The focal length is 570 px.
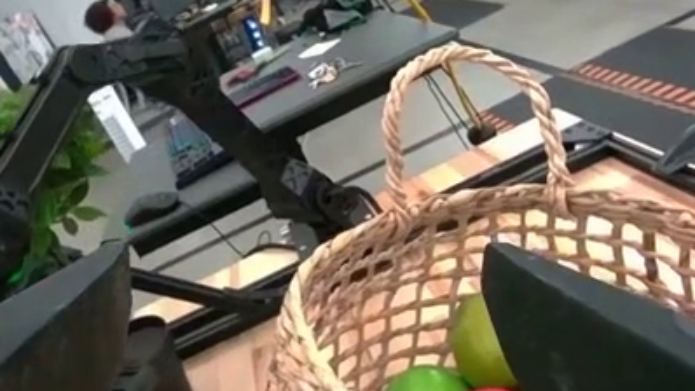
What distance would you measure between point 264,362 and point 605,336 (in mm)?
650

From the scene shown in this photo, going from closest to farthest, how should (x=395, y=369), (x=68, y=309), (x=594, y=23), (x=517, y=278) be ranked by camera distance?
(x=68, y=309), (x=517, y=278), (x=395, y=369), (x=594, y=23)

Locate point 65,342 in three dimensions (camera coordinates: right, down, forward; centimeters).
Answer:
(-3.8, 2.0, 7.2)

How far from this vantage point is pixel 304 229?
80.3 centimetres

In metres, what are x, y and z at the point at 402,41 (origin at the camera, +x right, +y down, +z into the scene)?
(0.102, -0.298, 1.101)

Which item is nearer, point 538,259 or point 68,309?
point 68,309

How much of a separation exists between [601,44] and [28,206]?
125.58 inches

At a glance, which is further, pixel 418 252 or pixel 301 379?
pixel 418 252

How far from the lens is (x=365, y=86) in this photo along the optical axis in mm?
1024

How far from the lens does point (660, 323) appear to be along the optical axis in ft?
0.26

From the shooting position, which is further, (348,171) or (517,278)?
(348,171)

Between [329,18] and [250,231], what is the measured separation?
0.65m

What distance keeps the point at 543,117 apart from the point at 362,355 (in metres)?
0.24

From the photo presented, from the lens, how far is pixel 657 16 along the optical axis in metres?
3.15

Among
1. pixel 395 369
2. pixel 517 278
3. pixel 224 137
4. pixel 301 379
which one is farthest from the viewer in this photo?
pixel 224 137

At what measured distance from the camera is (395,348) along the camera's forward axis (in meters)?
0.49

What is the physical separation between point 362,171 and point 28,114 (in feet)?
7.70

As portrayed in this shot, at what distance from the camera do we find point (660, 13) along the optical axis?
3.18m

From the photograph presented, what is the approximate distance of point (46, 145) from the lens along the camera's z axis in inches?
18.61

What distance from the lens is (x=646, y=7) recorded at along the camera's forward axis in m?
3.29

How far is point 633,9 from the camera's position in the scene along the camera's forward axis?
3358mm

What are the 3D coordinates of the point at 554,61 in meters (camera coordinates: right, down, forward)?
(1.073, -0.709, 3.135)

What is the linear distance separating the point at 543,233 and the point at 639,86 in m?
2.49
